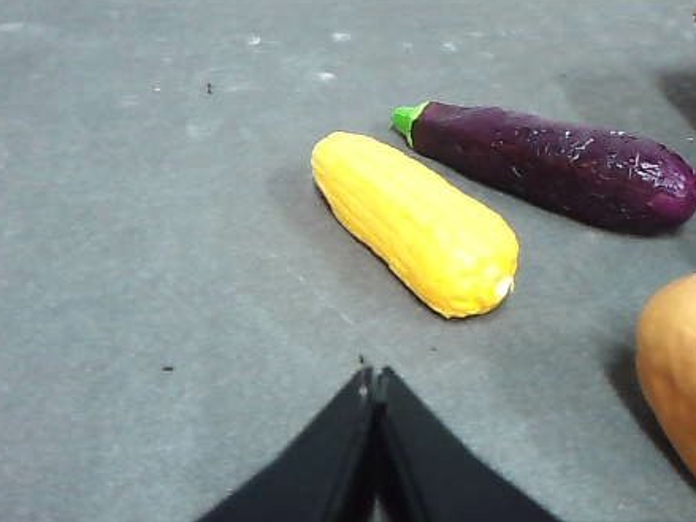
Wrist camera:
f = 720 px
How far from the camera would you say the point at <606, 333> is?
~28.5 cm.

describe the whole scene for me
A yellow corn-like object and a glossy purple eggplant lie on a scuffed grey surface. Part of a rounded orange-tan object shows at the right edge, and dark gripper tips poke in from the bottom.

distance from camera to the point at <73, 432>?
~25.1 cm.

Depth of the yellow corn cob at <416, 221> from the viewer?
~28.4 cm.

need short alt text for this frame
A gripper approaches fake-looking vegetables on a worn grey surface.

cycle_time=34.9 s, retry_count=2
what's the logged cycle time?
The logged cycle time is 34.9 s.

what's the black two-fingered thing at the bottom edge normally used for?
Gripping and picking up objects

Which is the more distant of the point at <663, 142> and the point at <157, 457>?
The point at <663, 142>.

